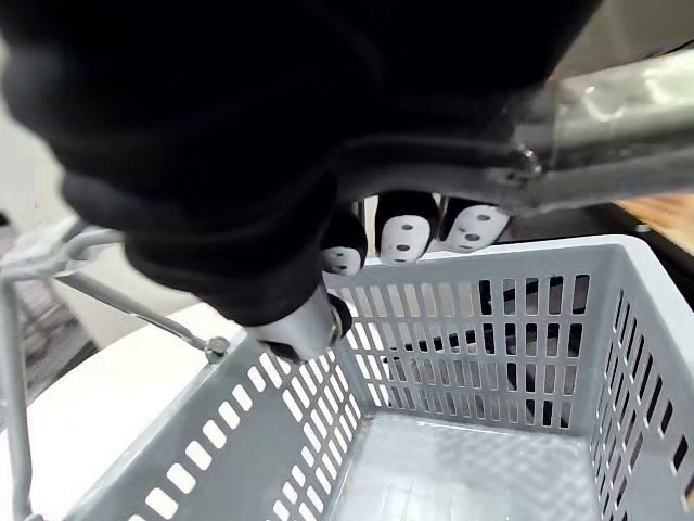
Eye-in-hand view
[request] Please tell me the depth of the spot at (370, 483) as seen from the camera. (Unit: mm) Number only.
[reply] 299
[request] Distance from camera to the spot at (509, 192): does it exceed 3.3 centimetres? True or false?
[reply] True
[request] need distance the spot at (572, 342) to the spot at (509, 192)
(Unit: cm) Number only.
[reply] 25.0
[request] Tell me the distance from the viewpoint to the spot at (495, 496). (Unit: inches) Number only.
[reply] 10.4
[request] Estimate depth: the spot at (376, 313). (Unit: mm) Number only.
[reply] 302
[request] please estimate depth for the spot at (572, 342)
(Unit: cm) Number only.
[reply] 26.2
